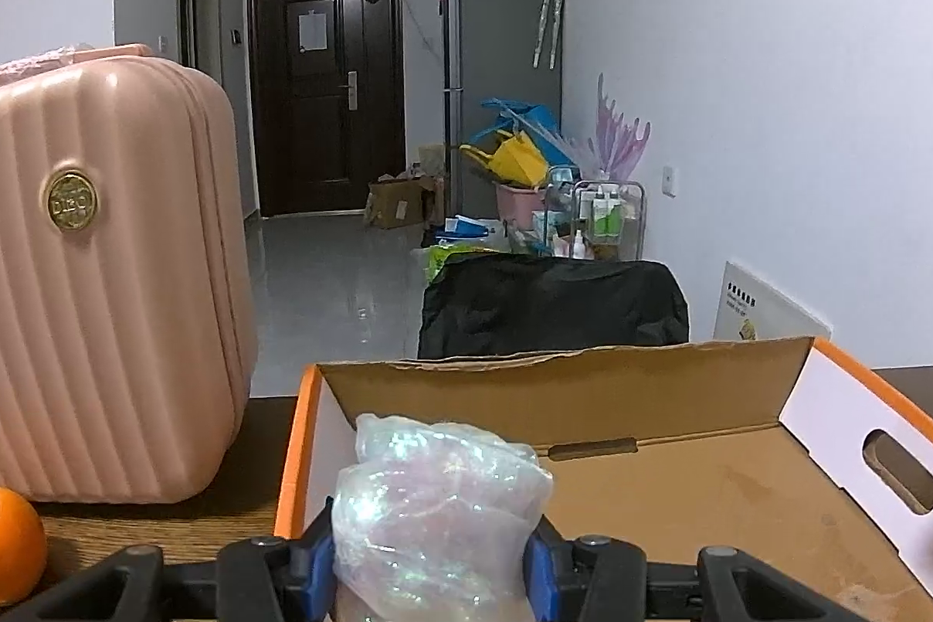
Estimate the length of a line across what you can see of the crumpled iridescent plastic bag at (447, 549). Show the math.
True size ≈ 4.0 cm
Opposite edges: (333, 535), (522, 559)
Apparent size = sqrt((522 - 333)^2 + (559 - 535)^2) = 191 px
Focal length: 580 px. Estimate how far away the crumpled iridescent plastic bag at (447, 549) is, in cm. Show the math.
Depth = focal length * true size / apparent size = 580 * 4.0 / 191 = 12.1 cm
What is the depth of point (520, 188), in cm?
236.5
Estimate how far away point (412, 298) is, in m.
2.770
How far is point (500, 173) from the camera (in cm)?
242.8
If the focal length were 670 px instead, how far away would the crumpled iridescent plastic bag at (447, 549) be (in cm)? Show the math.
Depth = focal length * true size / apparent size = 670 * 4.0 / 191 = 14.0 cm
